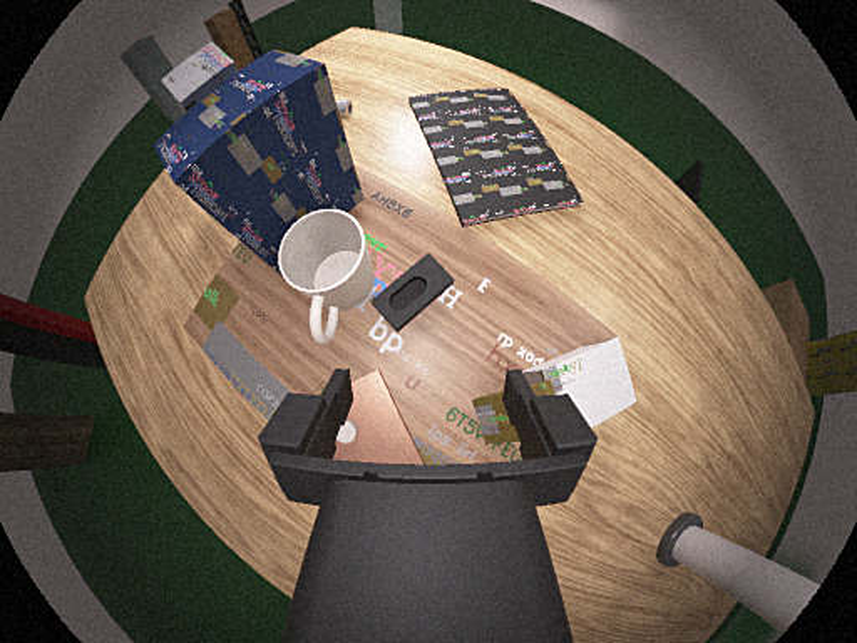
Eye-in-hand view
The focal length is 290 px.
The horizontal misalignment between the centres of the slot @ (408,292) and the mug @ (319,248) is 7.5 centimetres.
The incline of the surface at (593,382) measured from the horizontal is 0 deg.
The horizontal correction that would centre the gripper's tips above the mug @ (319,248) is 14.0 centimetres.
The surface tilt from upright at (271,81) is 90 deg.
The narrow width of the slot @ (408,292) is 2.0 centimetres.
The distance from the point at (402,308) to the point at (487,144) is 24.9 centimetres.
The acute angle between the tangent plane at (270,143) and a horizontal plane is 90 deg.
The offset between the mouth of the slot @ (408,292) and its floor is 1.1 centimetres.
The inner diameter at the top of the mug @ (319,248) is 7.4 centimetres.
